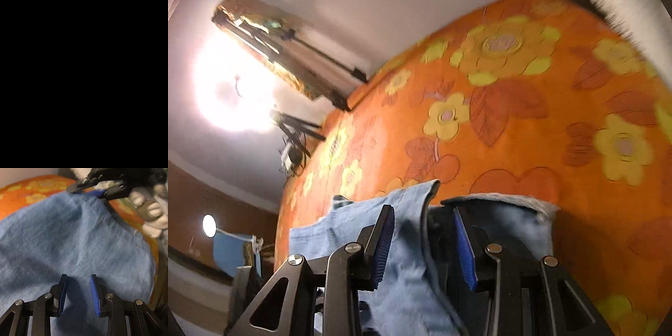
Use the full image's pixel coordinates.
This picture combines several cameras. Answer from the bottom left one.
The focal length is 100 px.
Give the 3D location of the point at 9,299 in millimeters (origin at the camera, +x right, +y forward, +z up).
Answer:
(-84, 77, -55)

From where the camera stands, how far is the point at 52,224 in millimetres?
128

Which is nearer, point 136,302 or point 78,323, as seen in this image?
point 136,302

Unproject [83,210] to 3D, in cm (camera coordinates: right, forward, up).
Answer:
(-0.1, 15.2, 6.8)

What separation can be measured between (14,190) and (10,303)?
14.63 inches

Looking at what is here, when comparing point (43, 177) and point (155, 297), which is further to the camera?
point (43, 177)

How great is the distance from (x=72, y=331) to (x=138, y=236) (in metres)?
0.22

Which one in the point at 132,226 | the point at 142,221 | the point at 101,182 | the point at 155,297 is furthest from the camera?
the point at 101,182

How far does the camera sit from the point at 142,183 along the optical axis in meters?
0.12

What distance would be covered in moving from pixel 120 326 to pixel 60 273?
89 mm

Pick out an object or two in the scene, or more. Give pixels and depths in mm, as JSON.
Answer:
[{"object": "white knit glove", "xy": [158, 216], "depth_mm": 126}]

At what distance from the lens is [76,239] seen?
0.14 meters

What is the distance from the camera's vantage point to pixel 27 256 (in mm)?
104

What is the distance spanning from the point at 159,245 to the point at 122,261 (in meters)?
0.26

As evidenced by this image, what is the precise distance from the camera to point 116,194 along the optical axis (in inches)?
6.68

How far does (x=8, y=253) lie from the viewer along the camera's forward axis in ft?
0.30

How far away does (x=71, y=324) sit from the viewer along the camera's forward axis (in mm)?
86

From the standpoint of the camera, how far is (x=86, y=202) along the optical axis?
154 millimetres
